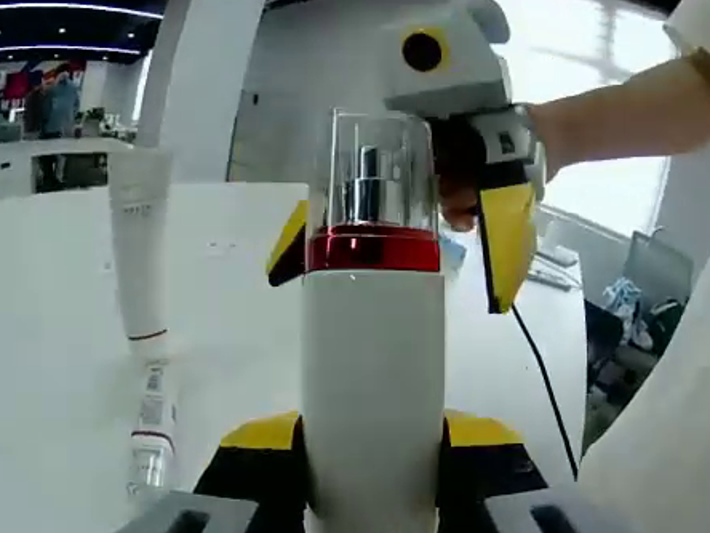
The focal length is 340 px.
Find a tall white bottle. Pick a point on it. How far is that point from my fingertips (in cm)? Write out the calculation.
Where the fingertips would meet: pixel (357, 391), depth ≈ 12.4 cm
Tall white bottle: pixel (371, 285), depth ≈ 7.8 cm
Forward = object depth - fingertip depth = 7.8 - 12.4 = -4.6 cm
Right of the fingertips ≈ 0.4 cm
Down from the fingertips ≈ -4.5 cm
Total distance = √(forward² + right² + down²) = √((-4.6)² + 0.4² + (-4.5)²) = 6.4 cm
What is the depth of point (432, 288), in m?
0.083
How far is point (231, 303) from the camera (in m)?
0.392
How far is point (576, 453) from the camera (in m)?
0.246
